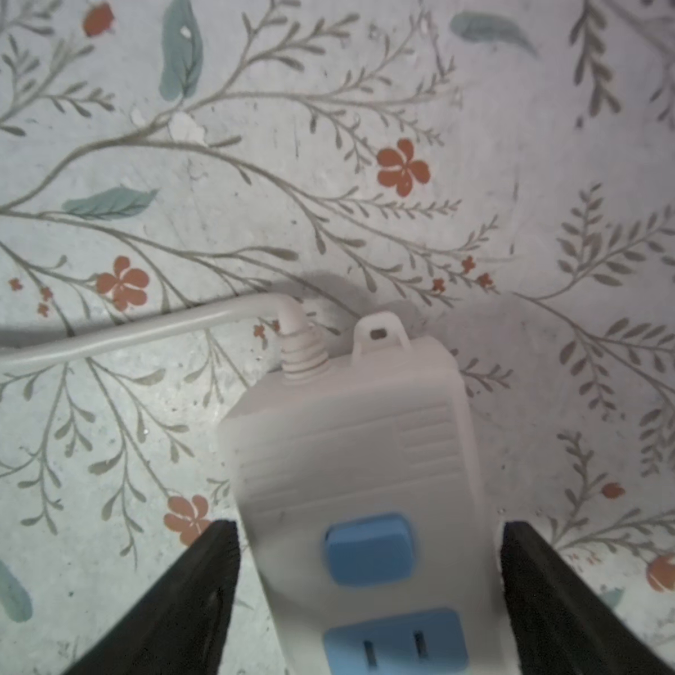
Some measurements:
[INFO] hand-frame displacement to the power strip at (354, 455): Left 0.4 centimeters, up 2.9 centimeters, back 0.1 centimeters
